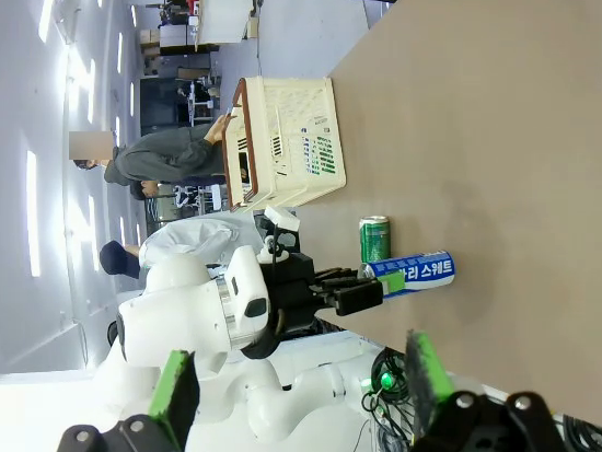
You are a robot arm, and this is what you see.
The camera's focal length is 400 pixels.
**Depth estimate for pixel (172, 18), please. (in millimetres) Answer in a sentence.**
The range from the camera to pixel (172, 18) is 5133 mm.

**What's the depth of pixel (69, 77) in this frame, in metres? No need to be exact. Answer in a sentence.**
Pixel (69, 77) lies at roughly 3.79 m from the camera.

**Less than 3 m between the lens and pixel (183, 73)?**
nope

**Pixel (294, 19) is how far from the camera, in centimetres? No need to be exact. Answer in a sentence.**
Pixel (294, 19) appears at a camera distance of 331 cm.

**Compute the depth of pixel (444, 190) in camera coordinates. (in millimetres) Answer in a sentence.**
Pixel (444, 190) sits 525 mm from the camera.

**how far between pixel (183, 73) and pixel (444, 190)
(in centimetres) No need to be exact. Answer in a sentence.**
The direct distance between pixel (183, 73) and pixel (444, 190) works out to 594 cm.

